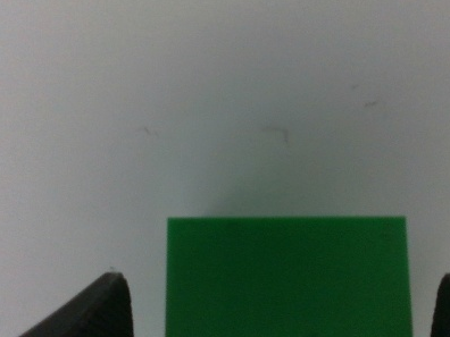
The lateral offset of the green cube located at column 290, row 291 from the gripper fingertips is 2 mm right.
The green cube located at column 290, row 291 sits 117 mm from the camera.
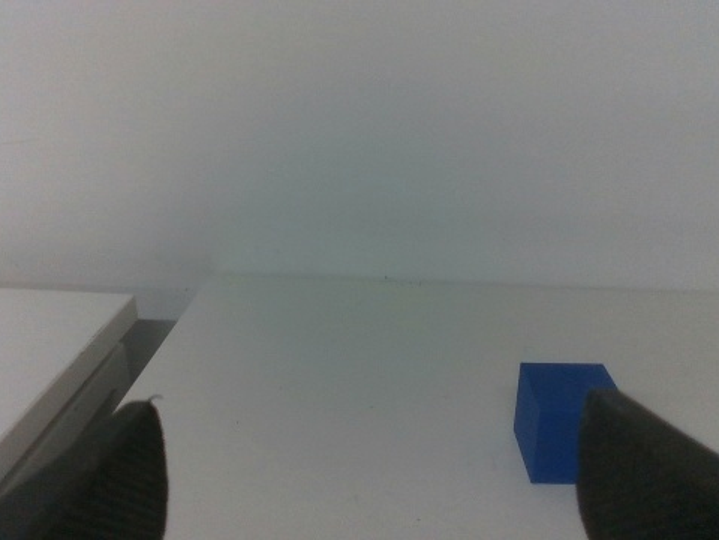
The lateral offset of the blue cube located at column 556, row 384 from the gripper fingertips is 119 mm right.
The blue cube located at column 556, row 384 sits 402 mm from the camera.
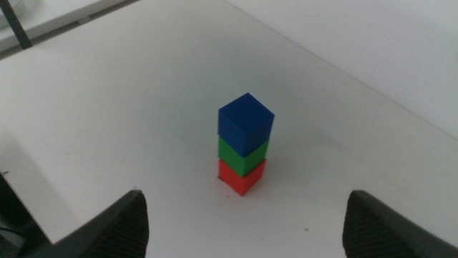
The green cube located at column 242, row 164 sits 430 mm from the camera.
